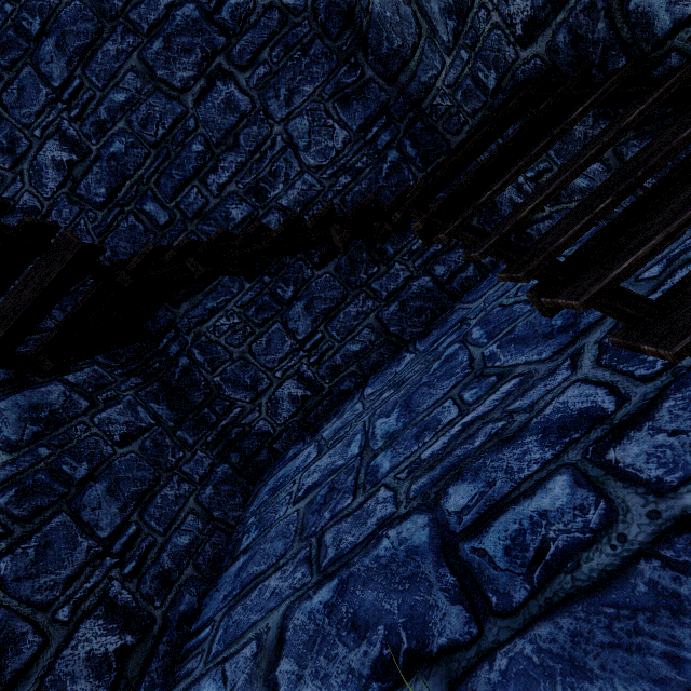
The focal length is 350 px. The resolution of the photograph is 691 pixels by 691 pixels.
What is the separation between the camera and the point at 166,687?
119 inches

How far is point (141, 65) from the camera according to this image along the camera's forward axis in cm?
497

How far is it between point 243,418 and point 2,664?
12.5 feet

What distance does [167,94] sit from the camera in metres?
5.05

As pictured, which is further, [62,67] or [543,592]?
[62,67]

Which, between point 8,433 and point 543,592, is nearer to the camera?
point 543,592

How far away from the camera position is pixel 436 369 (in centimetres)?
407

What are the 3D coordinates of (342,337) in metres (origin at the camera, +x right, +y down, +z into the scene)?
(-0.04, -0.13, 5.75)

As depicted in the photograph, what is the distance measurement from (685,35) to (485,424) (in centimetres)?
270

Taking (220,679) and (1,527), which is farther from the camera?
(1,527)

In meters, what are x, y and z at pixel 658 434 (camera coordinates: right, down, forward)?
(1.46, 0.42, 1.61)

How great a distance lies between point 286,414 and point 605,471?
16.3 feet

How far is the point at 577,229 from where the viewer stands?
1897 mm

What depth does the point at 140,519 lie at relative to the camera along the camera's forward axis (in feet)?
12.9

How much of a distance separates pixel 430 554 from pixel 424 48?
515 cm

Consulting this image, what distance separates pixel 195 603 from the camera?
3746 millimetres

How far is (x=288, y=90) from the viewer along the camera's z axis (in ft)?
16.5

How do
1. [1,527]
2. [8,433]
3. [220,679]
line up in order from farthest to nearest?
[8,433]
[1,527]
[220,679]

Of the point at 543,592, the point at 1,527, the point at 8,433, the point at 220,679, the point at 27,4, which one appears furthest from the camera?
the point at 27,4

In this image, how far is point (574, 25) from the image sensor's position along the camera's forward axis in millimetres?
2531

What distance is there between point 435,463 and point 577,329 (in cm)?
151

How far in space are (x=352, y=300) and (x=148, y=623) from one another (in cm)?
456

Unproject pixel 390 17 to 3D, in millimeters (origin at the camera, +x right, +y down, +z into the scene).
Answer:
(540, -3946, 4160)
